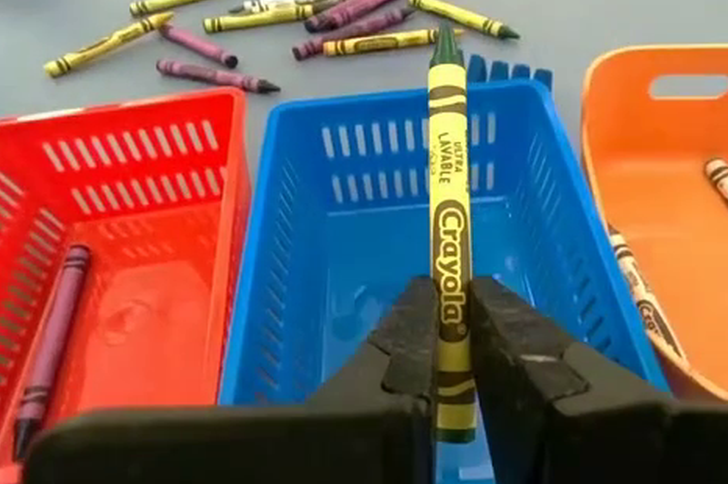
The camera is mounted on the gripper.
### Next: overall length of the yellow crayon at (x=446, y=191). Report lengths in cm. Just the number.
9.3

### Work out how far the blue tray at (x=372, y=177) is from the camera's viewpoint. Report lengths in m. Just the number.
0.230

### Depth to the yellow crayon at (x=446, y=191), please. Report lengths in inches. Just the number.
4.1

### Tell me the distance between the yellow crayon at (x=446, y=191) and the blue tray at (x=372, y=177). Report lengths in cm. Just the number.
12.8

